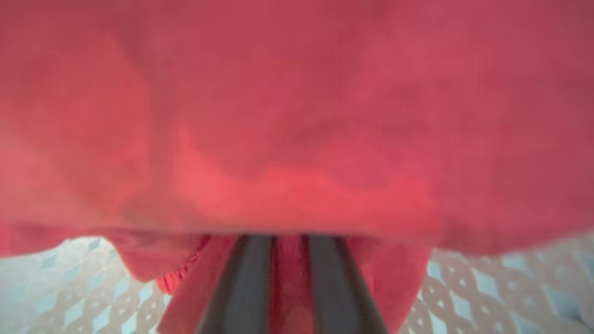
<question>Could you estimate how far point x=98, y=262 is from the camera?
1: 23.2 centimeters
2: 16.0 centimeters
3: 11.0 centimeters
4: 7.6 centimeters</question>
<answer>3</answer>
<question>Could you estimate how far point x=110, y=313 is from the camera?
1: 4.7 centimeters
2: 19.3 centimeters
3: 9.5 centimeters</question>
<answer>3</answer>
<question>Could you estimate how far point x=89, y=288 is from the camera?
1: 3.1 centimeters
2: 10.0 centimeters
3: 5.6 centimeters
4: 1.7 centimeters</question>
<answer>2</answer>
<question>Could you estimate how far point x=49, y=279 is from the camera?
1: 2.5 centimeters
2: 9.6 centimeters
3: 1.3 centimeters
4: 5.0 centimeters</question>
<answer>2</answer>
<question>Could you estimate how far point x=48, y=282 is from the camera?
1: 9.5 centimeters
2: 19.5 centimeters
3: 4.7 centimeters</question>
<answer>1</answer>
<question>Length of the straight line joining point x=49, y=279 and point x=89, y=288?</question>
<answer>1.8 centimeters</answer>
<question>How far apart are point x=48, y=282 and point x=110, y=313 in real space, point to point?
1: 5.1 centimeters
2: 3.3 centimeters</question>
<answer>2</answer>
